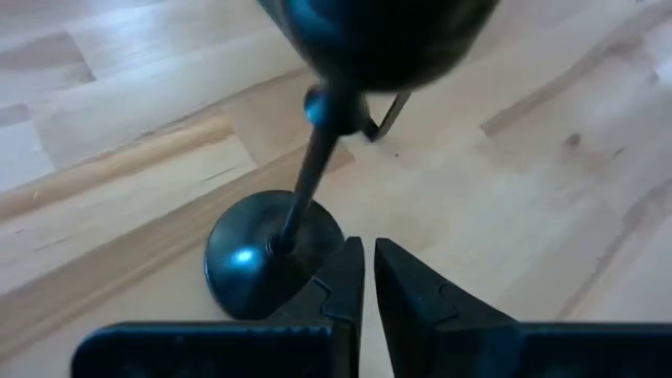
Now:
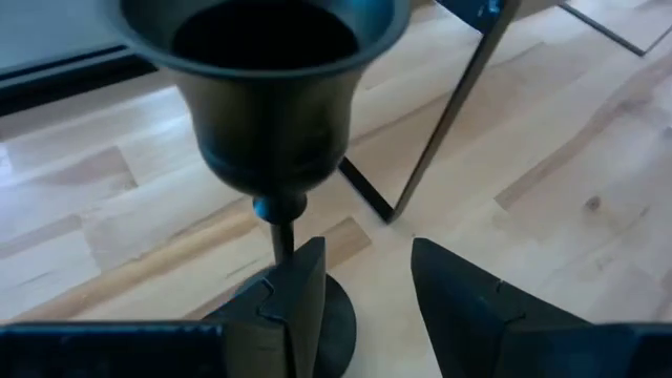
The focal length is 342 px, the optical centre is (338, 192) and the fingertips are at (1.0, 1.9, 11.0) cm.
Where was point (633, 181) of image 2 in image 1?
[615, 121]
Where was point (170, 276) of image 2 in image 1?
[139, 178]
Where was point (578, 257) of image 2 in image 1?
[552, 190]
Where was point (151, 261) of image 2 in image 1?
[115, 162]
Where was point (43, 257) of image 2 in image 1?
out of view
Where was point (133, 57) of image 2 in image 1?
out of view
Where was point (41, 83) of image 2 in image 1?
out of view
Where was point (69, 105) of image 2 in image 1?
out of view
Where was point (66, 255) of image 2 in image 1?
[13, 148]
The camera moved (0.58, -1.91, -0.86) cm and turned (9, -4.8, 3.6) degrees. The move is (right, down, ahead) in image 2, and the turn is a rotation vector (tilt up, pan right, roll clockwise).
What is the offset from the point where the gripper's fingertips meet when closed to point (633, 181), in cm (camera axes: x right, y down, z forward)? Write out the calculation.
In image 1: (615, 121)
Lens distortion: small
Without the rotation = (615, 121) rotated by (-9, 4.8, -3.6) degrees = (654, 154)
Disparity in y = 154 − 181 = -27 px
Pixels from centre = 154 − 192 = -38 px
Depth = (focal length × move down − pixels from centre × move ahead) ÷ disparity = (342 × (-1.91) − (-38) × (-0.86)) ÷ (-27) = (-653.22 − 32.68) ÷ (-27) = -685.9 ÷ (-27) = 25.4 cm
Right of the camera ≈ 22.2 cm
Down from the camera ≈ -0.8 cm
Offset = (right, down, depth) − fingertips = (22.2, -0.8, 25.4) − (1.0, 1.9, 11.0) = (21.2, -2.7, 14.4) cm
Between the fingers? no
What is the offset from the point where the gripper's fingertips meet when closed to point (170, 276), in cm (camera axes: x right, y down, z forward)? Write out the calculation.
In image 1: (139, 178)
Lens distortion: small
Without the rotation = (139, 178) rotated by (-9, 4.8, -3.6) degrees = (175, 243)
Disparity in y = 243 − 276 = -33 px
Pixels from centre = 243 − 192 = 51 px
Depth = (focal length × move down − pixels from centre × move ahead) ÷ disparity = (342 × (-1.91) − 51 × (-0.86)) ÷ (-33) = (-653.22 − (-43.86)) ÷ (-33) = -609.36 ÷ (-33) = 18.5 cm
Right of the camera = (x − centre x) × depth ÷ focal length = (170 − 338) × 18.5 ÷ 342 = -9.1 cm
Down from the camera = (y − centre y) × depth ÷ focal length = (276 − 192) × 18.5 ÷ 342 = 4.5 cm
Offset = (right, down, depth) − fingertips = (-9.1, 4.5, 18.5) − (1.0, 1.9, 11.0) = (-10.1, 2.6, 7.5) cm
Between the fingers? no
